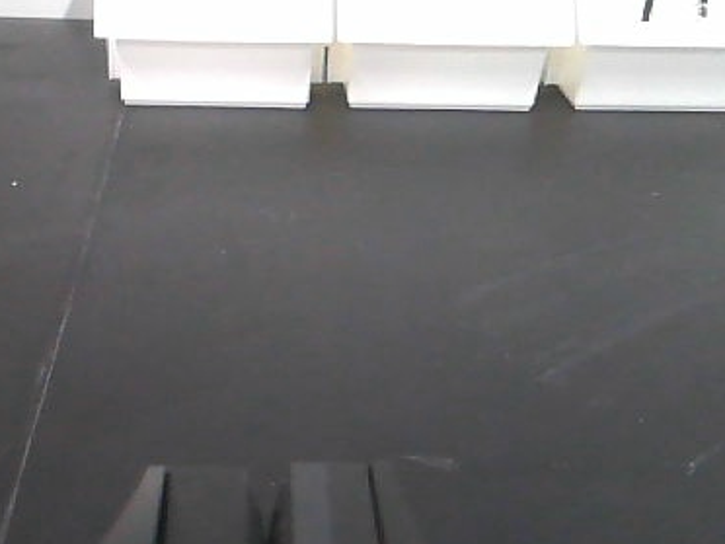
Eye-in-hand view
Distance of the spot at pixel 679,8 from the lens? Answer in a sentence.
The spot at pixel 679,8 is at a depth of 75.7 cm.

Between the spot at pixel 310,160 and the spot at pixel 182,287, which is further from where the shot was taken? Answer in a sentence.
Comparing how far the spot at pixel 182,287 and the spot at pixel 310,160 are from the camera, the farther is the spot at pixel 310,160.

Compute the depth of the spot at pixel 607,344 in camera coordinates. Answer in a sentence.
The distance from the camera to the spot at pixel 607,344 comes out to 44.1 cm.

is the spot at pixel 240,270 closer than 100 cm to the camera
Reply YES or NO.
YES.

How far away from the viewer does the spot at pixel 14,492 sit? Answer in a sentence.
The distance between the lens and the spot at pixel 14,492 is 32.8 cm.

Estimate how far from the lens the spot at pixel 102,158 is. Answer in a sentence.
The image puts the spot at pixel 102,158 at a depth of 57.7 cm.

